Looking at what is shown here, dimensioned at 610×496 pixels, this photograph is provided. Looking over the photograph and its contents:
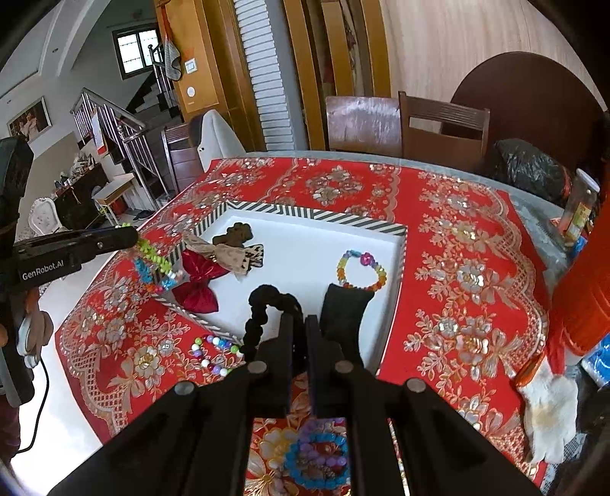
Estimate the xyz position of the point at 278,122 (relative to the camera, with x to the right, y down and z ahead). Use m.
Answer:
(-0.086, -0.743, 1.092)

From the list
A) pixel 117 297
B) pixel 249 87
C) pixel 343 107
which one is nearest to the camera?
pixel 117 297

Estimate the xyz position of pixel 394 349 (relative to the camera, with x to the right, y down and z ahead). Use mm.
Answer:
(107, 94, 222)

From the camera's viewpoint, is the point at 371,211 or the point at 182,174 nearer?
the point at 371,211

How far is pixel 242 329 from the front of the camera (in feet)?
0.880

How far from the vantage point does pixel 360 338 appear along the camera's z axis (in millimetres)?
236

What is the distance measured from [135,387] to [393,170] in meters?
0.646

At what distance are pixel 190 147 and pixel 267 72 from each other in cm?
55.9

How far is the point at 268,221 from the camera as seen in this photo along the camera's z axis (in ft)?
1.343

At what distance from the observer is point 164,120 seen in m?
2.643

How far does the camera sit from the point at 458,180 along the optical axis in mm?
427

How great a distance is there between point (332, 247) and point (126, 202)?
3.283 meters

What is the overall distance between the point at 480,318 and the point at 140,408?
438 millimetres

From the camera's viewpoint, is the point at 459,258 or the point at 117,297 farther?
the point at 117,297

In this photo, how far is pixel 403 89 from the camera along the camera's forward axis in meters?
0.779

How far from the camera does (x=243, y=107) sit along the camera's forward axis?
1052 millimetres

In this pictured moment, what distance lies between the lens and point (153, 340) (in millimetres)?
271
